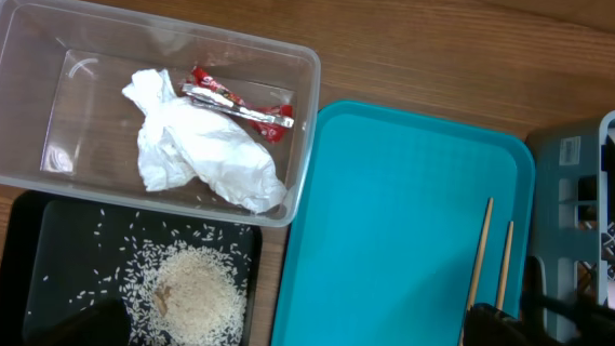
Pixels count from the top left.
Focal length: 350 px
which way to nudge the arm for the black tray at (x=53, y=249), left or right Left for the black tray at (x=53, y=249).
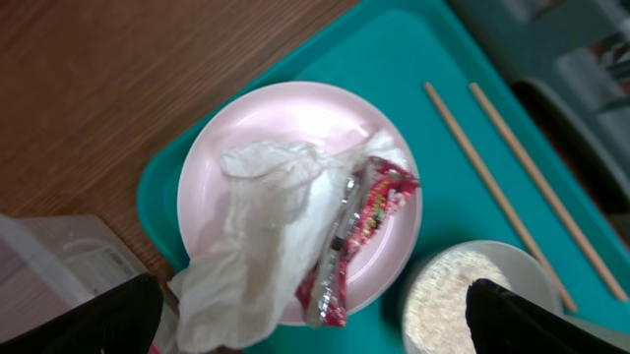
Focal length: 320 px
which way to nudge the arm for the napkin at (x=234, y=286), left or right Left for the napkin at (x=234, y=286).
